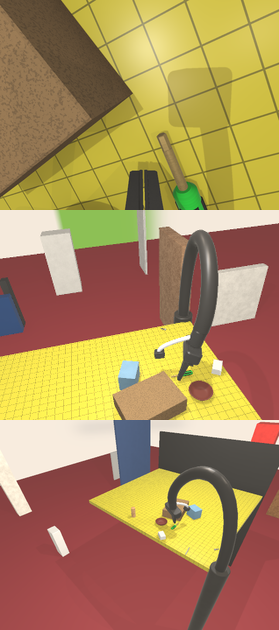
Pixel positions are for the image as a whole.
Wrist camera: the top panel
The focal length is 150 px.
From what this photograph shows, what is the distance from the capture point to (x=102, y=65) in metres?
0.085

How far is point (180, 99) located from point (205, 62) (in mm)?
26

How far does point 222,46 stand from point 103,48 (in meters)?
0.072

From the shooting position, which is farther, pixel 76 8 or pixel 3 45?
pixel 76 8

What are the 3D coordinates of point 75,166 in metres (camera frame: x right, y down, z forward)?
(-0.052, 0.050, 0.124)

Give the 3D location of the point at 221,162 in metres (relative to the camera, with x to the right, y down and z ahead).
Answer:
(0.054, 0.038, 0.102)

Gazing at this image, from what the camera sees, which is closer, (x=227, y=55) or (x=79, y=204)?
(x=227, y=55)

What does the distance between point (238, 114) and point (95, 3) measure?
0.112m

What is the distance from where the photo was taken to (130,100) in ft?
0.340

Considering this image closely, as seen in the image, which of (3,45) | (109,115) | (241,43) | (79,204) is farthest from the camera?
(79,204)

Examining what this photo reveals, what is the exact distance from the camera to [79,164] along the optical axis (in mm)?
123

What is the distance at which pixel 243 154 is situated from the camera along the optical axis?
0.321ft

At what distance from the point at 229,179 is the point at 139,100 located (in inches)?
3.17

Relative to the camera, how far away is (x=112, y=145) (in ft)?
0.372

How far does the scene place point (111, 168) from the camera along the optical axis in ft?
0.388

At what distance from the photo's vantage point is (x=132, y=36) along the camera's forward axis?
95 mm

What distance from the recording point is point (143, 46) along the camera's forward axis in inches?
3.73
